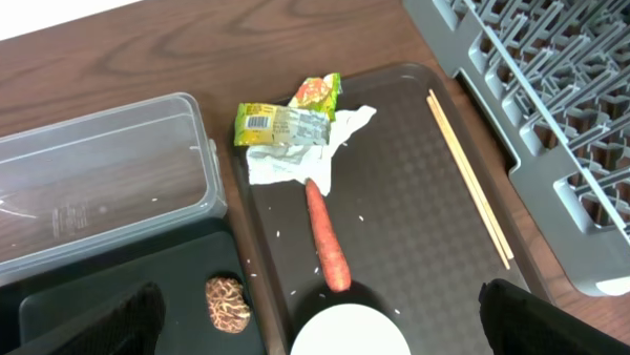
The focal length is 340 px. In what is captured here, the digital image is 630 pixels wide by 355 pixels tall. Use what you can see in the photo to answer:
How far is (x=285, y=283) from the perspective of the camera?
0.391m

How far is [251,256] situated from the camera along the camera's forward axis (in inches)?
15.73

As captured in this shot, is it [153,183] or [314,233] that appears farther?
[153,183]

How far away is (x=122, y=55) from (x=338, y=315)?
0.464 meters

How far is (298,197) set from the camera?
421 mm

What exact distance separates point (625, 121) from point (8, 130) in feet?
2.604

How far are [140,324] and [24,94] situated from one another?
1.816ft

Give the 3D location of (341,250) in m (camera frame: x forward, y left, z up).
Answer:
(0.399, -0.031, -0.085)

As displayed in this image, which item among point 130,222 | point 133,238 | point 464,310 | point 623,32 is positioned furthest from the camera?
point 623,32

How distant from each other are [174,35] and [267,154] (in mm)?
246

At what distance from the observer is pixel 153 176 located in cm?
43.2

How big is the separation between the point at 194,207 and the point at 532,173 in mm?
377

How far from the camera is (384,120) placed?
17.90 inches

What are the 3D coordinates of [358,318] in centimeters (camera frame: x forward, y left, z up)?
(33.9, -4.4, -14.1)

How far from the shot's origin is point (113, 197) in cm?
42.5

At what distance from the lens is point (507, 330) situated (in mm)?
82

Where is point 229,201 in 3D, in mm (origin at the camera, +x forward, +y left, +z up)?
(421, 105, -29)

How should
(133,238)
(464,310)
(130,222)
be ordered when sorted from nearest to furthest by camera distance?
(133,238) < (464,310) < (130,222)

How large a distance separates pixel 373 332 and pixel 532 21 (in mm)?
488

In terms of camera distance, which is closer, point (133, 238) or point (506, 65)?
point (133, 238)

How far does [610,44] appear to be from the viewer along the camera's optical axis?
472 mm

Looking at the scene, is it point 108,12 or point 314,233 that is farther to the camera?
point 108,12

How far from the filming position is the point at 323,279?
391mm
